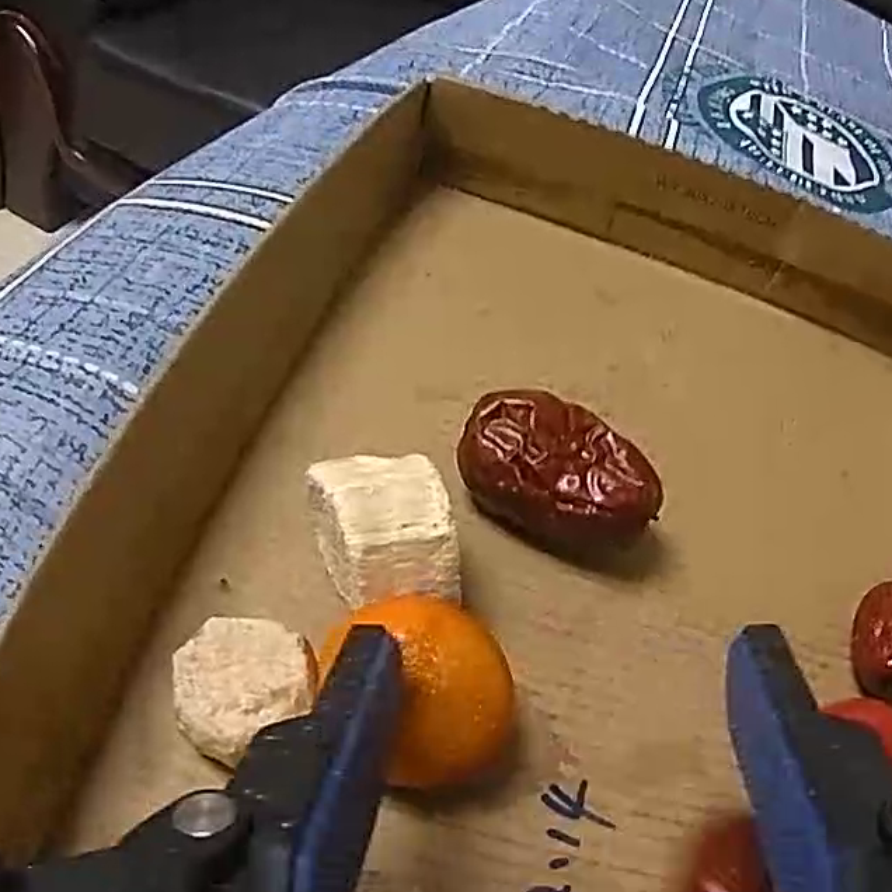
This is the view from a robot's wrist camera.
Suppose the large date at (561, 470) and the blurred red date at (730, 888) swapped spots. In the image, which side of the blurred red date at (730, 888) would the large date at (561, 470) then be on: left or right?
right

Which side of the image is free of the blurred red date at (730, 888), right or left?
left

